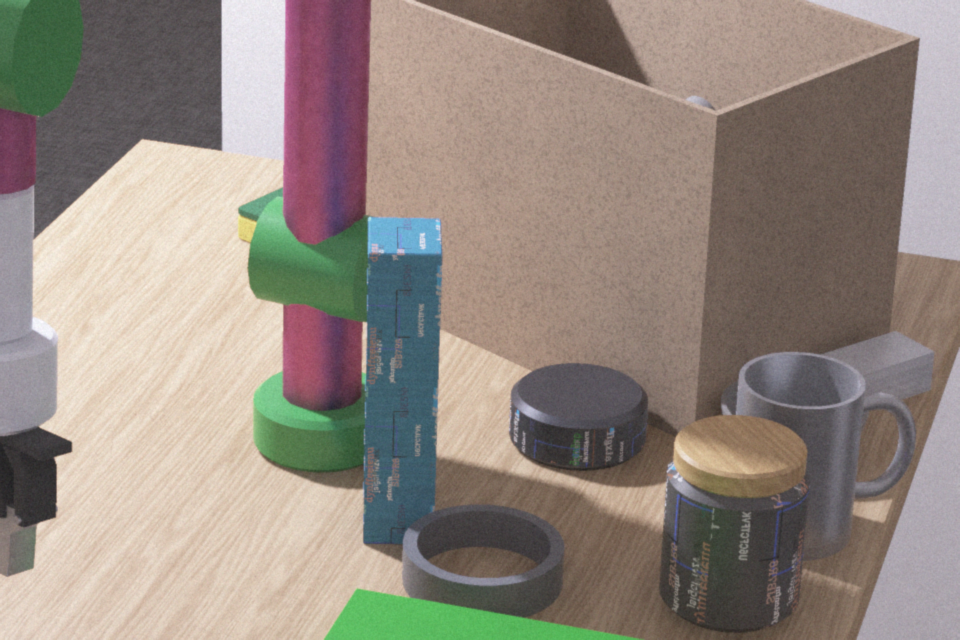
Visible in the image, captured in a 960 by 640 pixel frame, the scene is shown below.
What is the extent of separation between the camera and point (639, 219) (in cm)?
183.7

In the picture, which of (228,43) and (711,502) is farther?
(228,43)

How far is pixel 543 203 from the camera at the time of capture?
1.893 metres

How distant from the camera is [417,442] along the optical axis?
1.710 m

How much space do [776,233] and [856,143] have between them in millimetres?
85

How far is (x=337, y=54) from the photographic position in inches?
67.50

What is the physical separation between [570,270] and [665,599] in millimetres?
290

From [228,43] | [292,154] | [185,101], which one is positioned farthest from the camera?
[185,101]

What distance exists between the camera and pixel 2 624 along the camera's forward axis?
1.646 m

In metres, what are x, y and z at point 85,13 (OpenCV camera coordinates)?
(-0.591, -0.459, 4.490)

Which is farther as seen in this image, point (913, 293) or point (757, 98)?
point (913, 293)

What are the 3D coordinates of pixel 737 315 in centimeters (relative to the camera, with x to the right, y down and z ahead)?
(15.9, -0.3, 185.1)

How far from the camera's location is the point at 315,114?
1.730 meters

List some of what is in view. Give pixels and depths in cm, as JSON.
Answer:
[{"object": "can", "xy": [578, 416], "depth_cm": 181.6}, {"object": "jar", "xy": [734, 523], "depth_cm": 162.7}]

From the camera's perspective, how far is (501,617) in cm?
162.7

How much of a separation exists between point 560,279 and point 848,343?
20.1 centimetres

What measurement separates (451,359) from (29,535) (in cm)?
54.7

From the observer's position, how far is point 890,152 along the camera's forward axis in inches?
75.48
